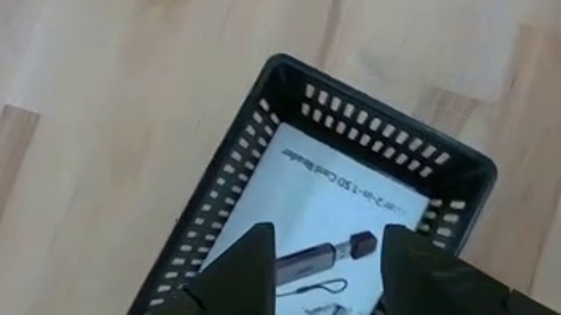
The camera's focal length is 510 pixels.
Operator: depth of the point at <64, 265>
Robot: 27.5 cm
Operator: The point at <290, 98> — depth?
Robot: 24.3 cm
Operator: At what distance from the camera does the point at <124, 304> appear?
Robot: 27.1 cm
